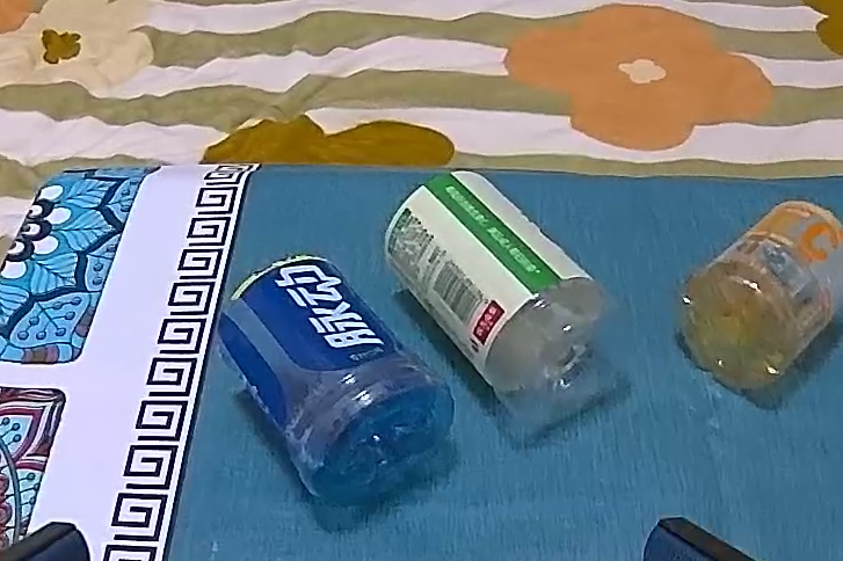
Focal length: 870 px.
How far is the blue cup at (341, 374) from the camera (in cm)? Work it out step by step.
Physical size ~ 5.6 cm
Edge pixels: (268, 418), (397, 342)
Apparent size = sqrt((397 - 268)**2 + (418 - 342)**2) = 150 px
Depth = focal length * physical size / apparent size = 870 * 5.6 / 150 = 32.5 cm
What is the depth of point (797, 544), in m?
0.318
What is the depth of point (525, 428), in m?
0.366
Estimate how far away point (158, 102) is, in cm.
90.3
